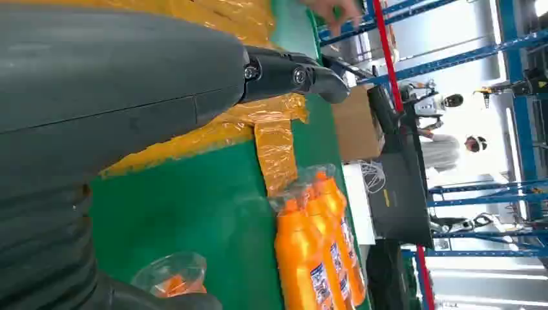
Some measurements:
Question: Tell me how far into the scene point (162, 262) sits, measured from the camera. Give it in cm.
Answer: 24.9

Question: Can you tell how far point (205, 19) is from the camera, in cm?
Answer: 38.9

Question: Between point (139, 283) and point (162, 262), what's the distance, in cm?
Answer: 2.6

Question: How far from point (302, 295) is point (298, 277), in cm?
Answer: 2.4

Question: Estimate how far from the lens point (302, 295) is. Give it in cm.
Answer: 38.2

